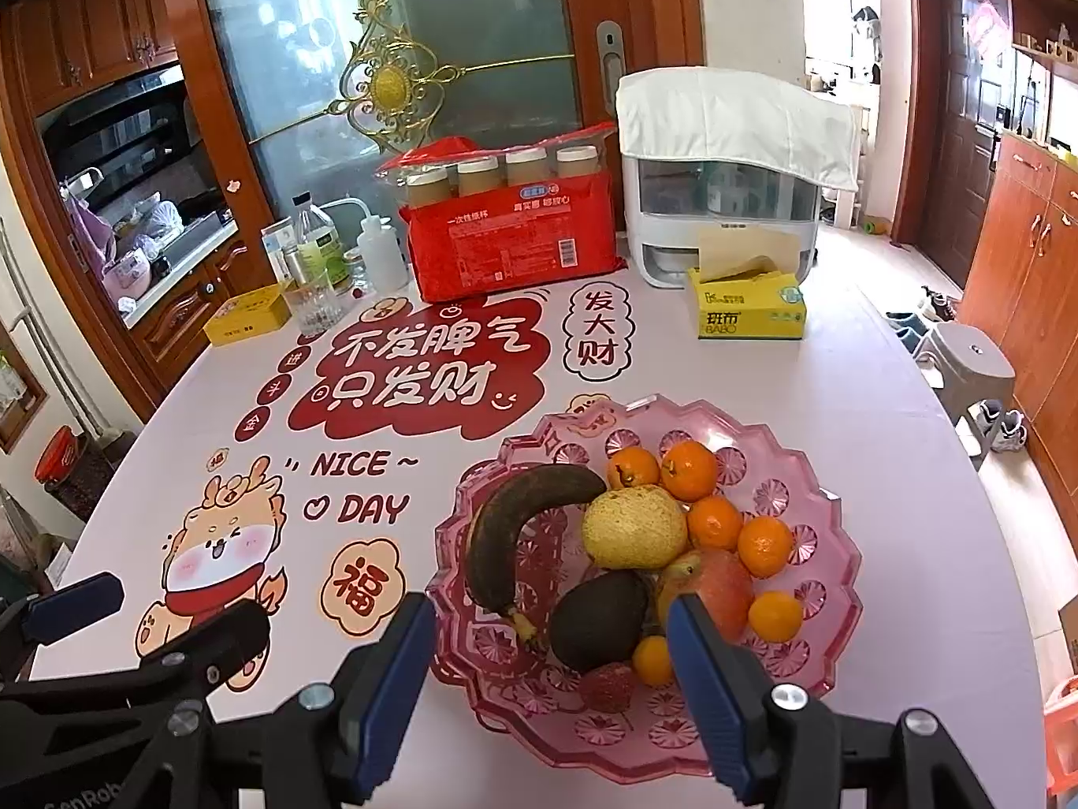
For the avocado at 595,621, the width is 63 millimeters.
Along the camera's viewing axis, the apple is 279 millimeters out.
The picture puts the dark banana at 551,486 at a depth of 339 millimeters.
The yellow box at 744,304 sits 485 millimeters from the camera.
